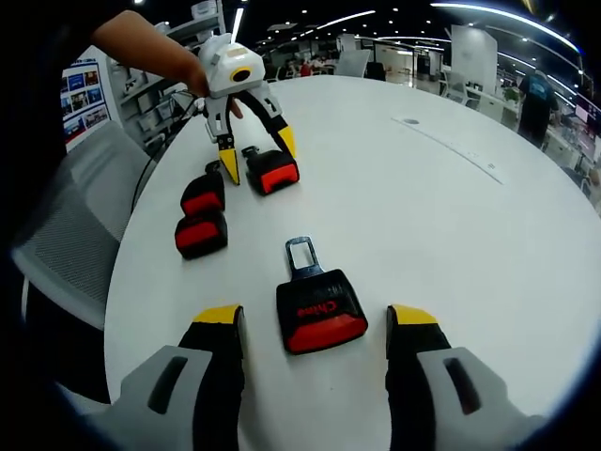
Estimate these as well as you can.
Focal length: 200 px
> What is the depth value of point 340,123?
15.2 in.
> What is the depth value of point 217,280?
6.0 in.
> What is the depth value of point 274,195?
8.9 in.
> What is the depth value of point 168,209?
9.5 in.
